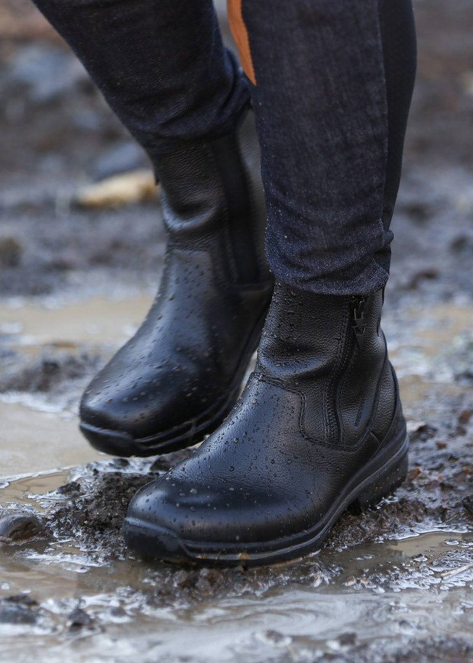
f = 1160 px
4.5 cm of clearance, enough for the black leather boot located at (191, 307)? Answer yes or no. No.
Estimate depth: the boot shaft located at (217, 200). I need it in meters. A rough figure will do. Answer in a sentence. Relative to the camera, the boot shaft located at (217, 200) sits at a depth of 1.03 m.
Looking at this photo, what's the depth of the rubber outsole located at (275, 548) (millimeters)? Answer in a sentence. Relative to the camera, the rubber outsole located at (275, 548) sits at a depth of 876 mm.
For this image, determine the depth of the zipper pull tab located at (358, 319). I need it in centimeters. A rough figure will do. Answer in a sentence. Seen from the camera, the zipper pull tab located at (358, 319) lies at a depth of 91 cm.
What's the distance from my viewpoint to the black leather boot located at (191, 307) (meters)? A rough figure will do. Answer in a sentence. The distance from the camera to the black leather boot located at (191, 307) is 1.03 m.
